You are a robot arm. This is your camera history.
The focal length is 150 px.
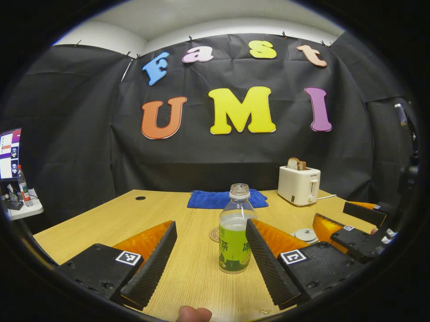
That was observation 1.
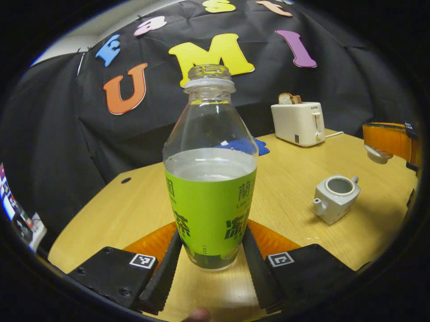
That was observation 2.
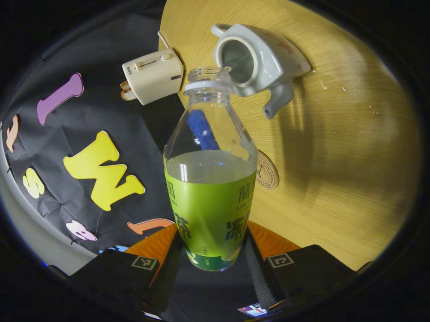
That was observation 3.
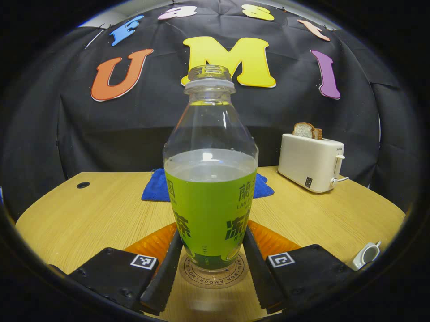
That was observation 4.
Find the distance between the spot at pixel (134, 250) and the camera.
I'd estimate 0.072 meters.

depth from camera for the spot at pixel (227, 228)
Looks like 0.077 meters.

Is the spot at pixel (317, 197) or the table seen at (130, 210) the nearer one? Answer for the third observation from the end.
The spot at pixel (317, 197), I think.

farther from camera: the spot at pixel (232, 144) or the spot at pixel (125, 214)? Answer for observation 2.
The more distant is the spot at pixel (125, 214).

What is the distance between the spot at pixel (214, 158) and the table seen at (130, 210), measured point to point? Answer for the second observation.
Just about 0.340 meters.

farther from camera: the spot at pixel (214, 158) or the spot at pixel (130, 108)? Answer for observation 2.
The more distant is the spot at pixel (130, 108).

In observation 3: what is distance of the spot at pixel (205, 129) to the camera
The spot at pixel (205, 129) sits about 0.075 meters away.

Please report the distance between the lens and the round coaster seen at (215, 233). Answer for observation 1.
It's roughly 0.332 meters from the lens.

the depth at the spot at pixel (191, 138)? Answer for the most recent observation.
It's 0.071 meters away.

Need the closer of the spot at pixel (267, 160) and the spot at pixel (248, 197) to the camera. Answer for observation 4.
That would be the spot at pixel (248, 197).

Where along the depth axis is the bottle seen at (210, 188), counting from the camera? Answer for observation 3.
Approximately 0.070 meters.

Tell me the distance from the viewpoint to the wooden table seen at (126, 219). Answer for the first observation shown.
It's about 0.369 meters away.

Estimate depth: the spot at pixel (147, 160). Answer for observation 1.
About 0.711 meters from the camera.

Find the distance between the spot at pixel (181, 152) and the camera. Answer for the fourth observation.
0.072 meters.

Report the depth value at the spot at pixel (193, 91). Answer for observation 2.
Maybe 0.080 meters.

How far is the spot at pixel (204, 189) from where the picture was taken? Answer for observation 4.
Maybe 0.067 meters.

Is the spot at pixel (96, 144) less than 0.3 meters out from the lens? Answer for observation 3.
no

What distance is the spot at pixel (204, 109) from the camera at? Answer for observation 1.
Roughly 0.693 meters.

